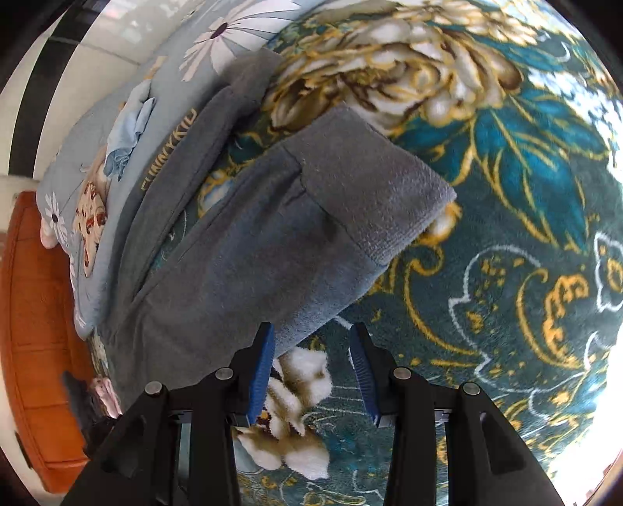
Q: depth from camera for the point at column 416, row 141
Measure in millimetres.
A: 126 millimetres.
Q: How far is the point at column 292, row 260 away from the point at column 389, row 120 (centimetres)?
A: 11.8 centimetres.
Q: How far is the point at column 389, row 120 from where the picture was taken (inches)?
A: 5.3 inches.
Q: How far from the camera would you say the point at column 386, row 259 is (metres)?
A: 0.122 metres.
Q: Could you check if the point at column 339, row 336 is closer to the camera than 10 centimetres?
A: No.
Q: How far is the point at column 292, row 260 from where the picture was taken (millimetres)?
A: 156 millimetres.
